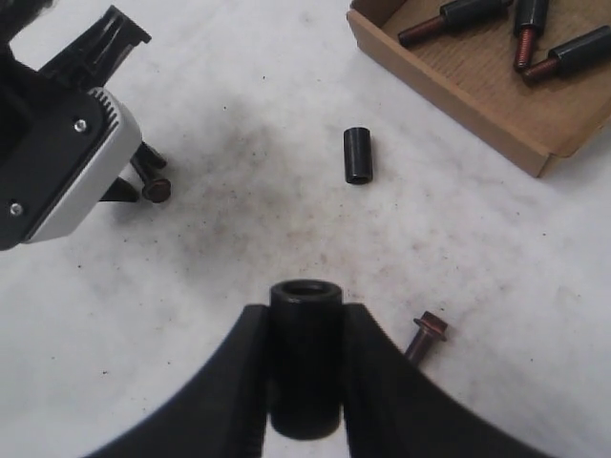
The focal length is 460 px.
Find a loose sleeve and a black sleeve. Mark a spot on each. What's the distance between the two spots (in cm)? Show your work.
Loose sleeve: at (360, 156), depth ≈ 29.5 cm
Black sleeve: at (305, 366), depth ≈ 10.6 cm
Difference across the image ≈ 7.7 cm
Depth difference = 29.5 - 10.6 = 18.9 cm
Straight-line distance = √(difference across the image² + depth difference²) = √(7.7² + 18.9²) = 20.4 cm
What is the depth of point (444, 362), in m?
0.266
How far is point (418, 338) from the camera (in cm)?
26.3
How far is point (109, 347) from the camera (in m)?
0.320
